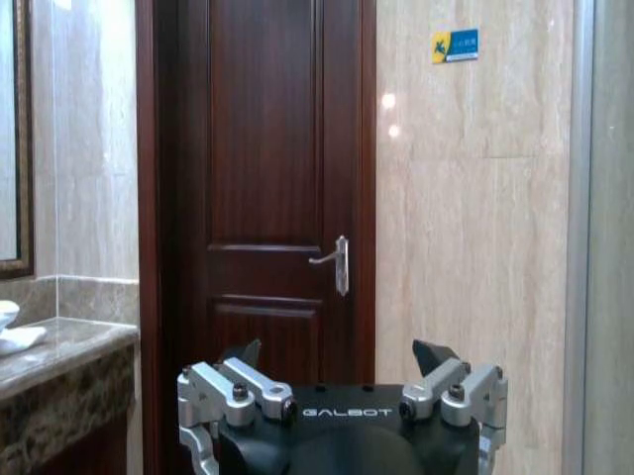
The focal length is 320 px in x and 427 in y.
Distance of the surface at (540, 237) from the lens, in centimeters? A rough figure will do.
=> 86 centimeters
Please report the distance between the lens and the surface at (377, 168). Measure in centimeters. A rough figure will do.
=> 95 centimeters
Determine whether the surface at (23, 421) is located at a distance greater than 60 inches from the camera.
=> Nope
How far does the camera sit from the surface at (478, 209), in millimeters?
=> 888 millimeters
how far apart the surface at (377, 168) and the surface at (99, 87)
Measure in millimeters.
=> 1058 millimeters
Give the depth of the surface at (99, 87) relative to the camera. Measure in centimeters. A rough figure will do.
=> 120 centimeters
